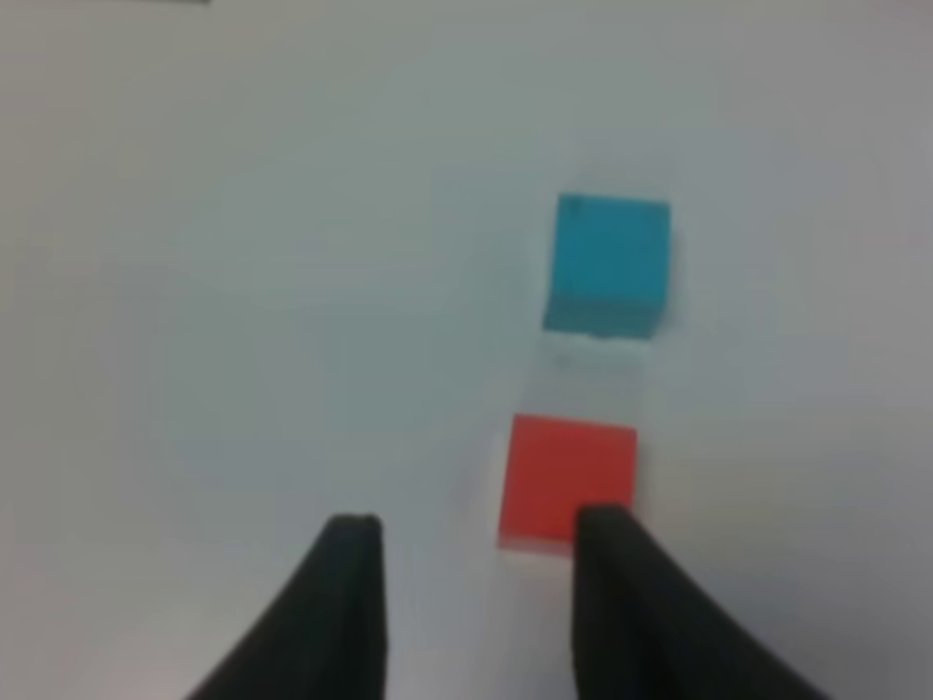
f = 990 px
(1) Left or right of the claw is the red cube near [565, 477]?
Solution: right
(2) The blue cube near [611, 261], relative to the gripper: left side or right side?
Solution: right
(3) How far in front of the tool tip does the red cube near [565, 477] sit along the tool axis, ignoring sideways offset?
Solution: ~16.3 centimetres
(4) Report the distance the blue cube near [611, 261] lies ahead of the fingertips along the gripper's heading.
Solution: ~21.5 centimetres
